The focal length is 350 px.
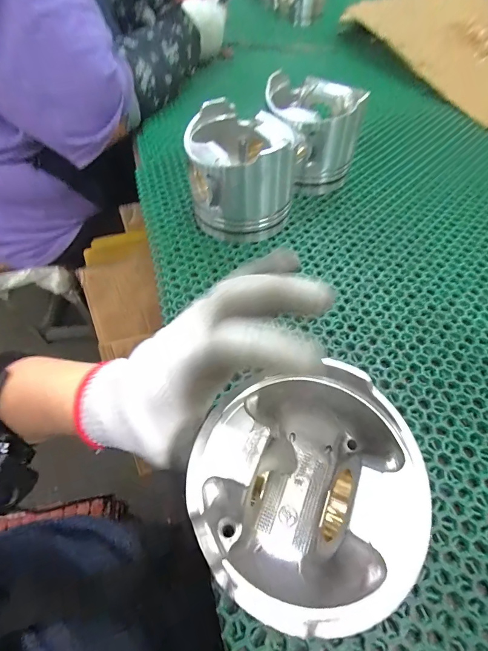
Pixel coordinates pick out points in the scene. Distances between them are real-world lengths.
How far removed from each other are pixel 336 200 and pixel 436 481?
0.319 meters

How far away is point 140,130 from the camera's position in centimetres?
53.2

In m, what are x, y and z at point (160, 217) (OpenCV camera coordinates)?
(-0.098, -0.126, 0.411)

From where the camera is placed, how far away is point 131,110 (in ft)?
1.655

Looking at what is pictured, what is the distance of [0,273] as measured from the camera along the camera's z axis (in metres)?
0.781

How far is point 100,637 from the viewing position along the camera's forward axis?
0.855ft

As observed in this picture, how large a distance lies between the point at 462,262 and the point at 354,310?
0.138m

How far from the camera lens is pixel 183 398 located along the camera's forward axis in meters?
0.173

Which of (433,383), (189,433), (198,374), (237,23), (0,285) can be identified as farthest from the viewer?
(237,23)

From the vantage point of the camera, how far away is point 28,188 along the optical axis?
0.612 metres

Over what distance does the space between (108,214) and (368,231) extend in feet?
1.706

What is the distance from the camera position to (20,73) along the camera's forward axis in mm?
442

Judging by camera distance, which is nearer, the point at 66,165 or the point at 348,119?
the point at 348,119

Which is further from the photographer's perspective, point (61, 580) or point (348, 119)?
point (348, 119)

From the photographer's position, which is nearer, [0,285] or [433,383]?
[433,383]

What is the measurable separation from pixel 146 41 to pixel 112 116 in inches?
4.83

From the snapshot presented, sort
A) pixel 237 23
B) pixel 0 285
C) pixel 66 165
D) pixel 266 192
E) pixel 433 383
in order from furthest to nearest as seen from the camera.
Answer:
pixel 237 23 → pixel 0 285 → pixel 66 165 → pixel 266 192 → pixel 433 383

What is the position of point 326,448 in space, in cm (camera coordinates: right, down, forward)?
(5.2, 7.8, 22.5)

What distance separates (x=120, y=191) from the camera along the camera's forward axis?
0.659 m

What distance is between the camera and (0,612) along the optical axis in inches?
9.44

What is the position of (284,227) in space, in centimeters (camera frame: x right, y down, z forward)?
(4.6, -11.1, 39.8)

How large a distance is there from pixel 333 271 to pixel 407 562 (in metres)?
0.263

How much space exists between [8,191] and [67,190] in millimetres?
94
